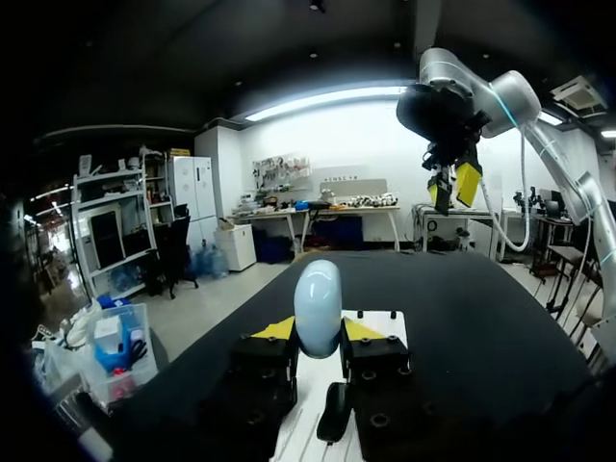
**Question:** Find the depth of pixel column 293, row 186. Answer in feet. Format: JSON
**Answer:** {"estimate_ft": 11.1}

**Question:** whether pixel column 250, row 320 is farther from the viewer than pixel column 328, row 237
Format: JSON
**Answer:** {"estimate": false}

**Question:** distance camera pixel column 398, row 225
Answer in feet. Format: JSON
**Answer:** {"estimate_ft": 9.6}

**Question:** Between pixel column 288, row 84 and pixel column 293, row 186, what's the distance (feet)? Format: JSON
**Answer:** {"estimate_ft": 5.9}

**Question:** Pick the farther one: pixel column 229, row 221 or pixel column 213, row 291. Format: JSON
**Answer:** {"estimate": "pixel column 229, row 221"}

